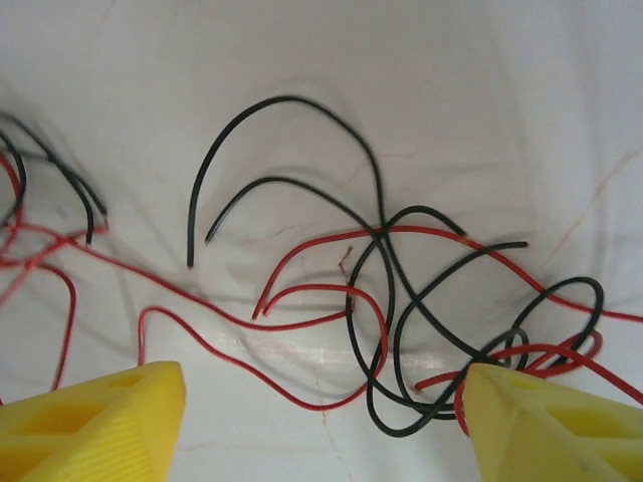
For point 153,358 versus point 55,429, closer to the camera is point 55,429.
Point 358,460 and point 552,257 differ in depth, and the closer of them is point 552,257.
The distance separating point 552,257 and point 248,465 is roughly 21.5 centimeters.
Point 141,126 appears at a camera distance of 22.1 centimeters.
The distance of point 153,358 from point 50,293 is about 8.0 centimeters.
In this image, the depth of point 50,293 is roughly 25.2 centimeters.
